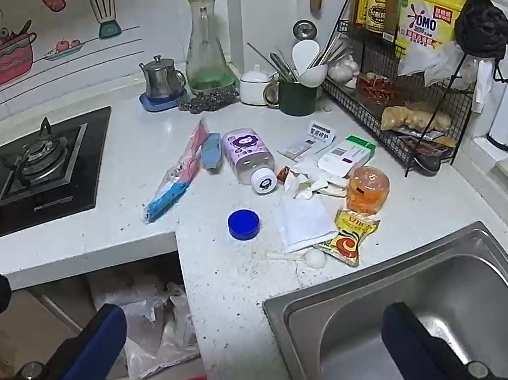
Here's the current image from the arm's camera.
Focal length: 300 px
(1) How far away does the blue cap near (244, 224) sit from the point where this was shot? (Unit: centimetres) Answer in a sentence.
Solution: Looking through the camera, the blue cap near (244, 224) is about 39.1cm away.
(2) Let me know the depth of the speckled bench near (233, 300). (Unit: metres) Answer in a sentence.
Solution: Measured from the camera, the speckled bench near (233, 300) is 0.333m away.
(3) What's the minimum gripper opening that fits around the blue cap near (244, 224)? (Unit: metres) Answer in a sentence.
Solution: The blue cap near (244, 224) is roughly 0.043m across.
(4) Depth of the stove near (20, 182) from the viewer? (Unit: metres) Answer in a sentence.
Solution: The estimated depth of the stove near (20, 182) from the camera is 0.446m.
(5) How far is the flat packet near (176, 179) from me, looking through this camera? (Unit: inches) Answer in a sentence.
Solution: In camera coordinates, the flat packet near (176, 179) has a depth of 17.6in.
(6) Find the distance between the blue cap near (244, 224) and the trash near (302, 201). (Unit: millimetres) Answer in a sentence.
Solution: A string stretched from the blue cap near (244, 224) to the trash near (302, 201) would measure 95mm.
